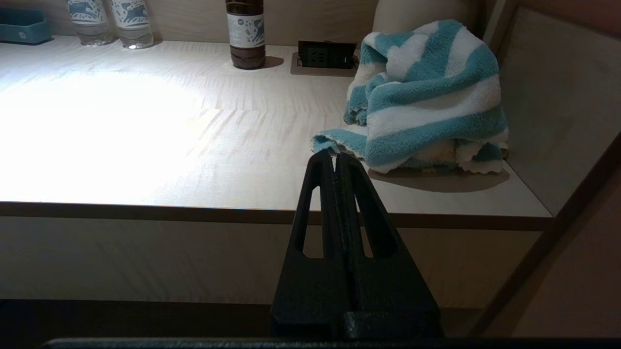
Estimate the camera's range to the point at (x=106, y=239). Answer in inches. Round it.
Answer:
12 inches
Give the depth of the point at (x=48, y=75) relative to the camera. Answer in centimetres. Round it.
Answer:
52 centimetres
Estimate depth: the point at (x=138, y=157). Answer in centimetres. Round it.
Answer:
35 centimetres
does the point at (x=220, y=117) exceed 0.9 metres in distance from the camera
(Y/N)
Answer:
N
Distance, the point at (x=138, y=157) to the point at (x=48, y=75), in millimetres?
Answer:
329 millimetres
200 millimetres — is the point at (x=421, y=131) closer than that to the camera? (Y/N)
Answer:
N
